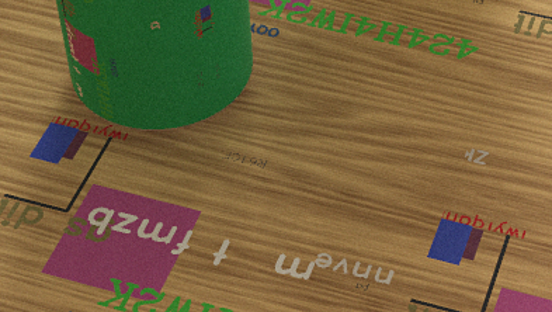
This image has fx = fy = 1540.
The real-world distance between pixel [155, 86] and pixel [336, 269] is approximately 100 millimetres.
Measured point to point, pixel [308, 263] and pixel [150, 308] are 59 millimetres apart.
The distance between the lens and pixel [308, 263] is 566 millimetres.
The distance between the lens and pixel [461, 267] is 562 millimetres.
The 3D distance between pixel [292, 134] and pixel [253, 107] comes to 22 millimetres.
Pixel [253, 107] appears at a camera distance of 621 millimetres.
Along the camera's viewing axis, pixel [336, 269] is 564 millimetres out.
